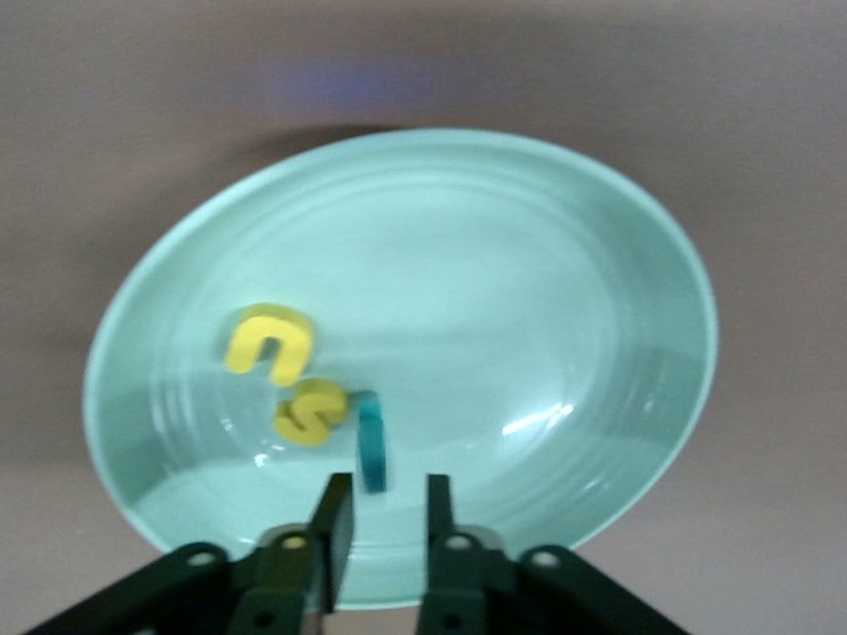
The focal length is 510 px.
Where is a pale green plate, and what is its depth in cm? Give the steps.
Pixel: (530, 265)
Endpoints: (98, 472), (697, 258)
Apparent size = sqrt((697 - 98)**2 + (472 - 258)**2) = 636 px
True size ~ 18.3 cm
Depth = focal length * true size / apparent size = 510 * 18.3 / 636 = 14.7 cm
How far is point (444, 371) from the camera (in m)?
0.182
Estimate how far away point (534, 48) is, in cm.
13.7
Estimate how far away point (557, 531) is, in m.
0.222
